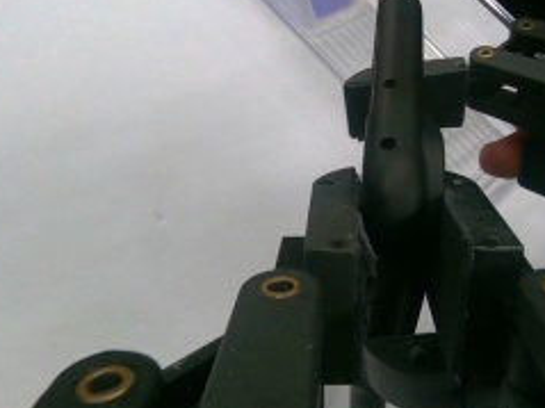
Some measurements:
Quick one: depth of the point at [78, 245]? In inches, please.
10 in.

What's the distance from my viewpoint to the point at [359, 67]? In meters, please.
0.37 m.

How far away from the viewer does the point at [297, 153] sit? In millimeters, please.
310 mm.

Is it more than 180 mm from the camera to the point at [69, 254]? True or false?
True.

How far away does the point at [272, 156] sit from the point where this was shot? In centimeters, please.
30 cm.

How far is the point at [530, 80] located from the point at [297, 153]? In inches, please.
7 in.

